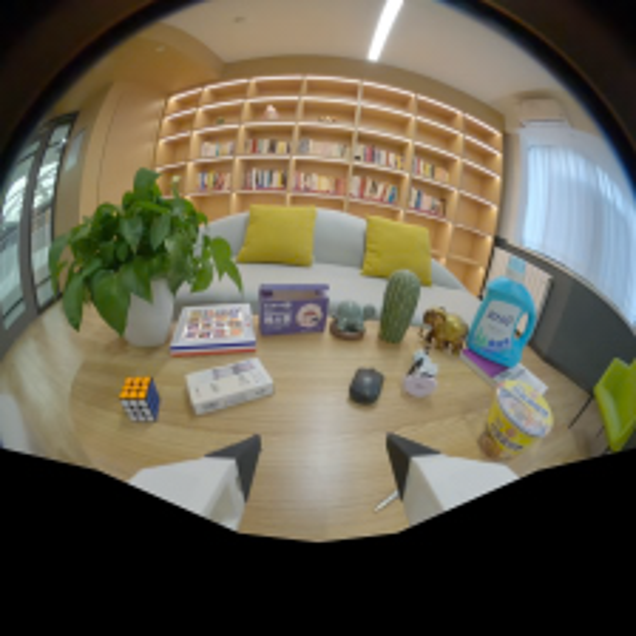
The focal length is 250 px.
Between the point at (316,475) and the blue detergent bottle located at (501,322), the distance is 0.54 m.
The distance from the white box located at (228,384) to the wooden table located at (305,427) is 0.14 m.
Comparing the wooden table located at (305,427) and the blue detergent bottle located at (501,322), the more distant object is the blue detergent bottle.
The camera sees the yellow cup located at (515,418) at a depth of 0.25 m.
